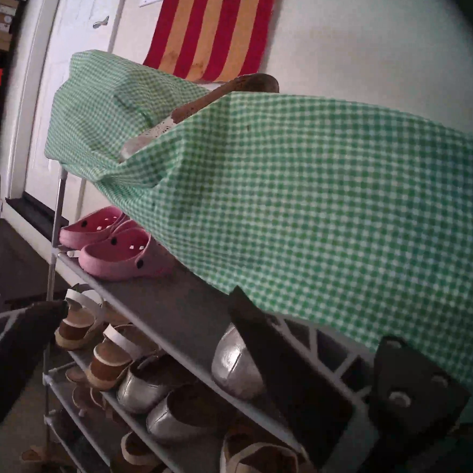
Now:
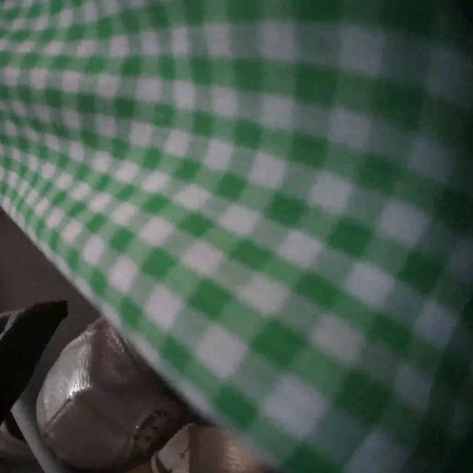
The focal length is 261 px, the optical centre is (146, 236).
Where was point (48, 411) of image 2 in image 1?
[228, 362]
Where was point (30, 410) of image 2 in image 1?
[210, 373]
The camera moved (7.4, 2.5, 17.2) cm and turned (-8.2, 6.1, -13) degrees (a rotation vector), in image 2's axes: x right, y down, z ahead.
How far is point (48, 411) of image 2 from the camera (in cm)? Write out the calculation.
In image 1: (228, 362)
Lens distortion: too large to triangulate
Estimated depth ≈ 10.9 cm
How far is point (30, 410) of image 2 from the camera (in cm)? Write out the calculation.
In image 1: (210, 373)
Lens distortion: too large to triangulate
Estimated depth ≈ 13.1 cm
